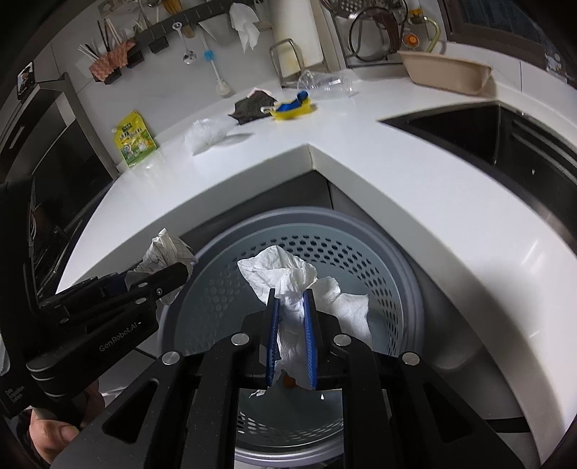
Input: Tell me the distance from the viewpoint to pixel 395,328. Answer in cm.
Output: 18.8 cm
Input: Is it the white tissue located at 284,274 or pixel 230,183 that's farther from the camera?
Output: Pixel 230,183
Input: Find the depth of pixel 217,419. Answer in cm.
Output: 4.1 cm
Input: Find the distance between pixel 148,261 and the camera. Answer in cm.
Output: 15.9 cm
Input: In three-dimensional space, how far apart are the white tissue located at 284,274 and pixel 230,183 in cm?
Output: 14.6 cm
